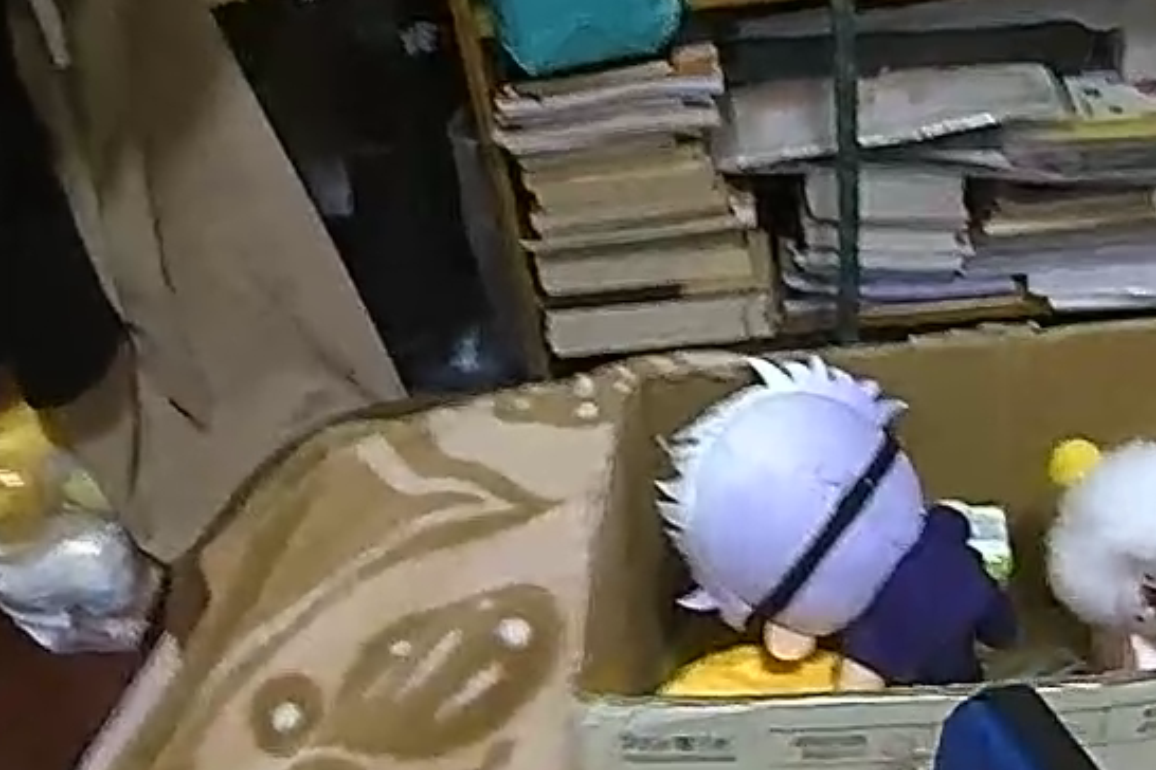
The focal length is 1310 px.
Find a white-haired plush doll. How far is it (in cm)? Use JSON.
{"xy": [792, 504], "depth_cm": 34.1}
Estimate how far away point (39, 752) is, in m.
1.122
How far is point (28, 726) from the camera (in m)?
1.153
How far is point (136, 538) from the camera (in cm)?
117.5
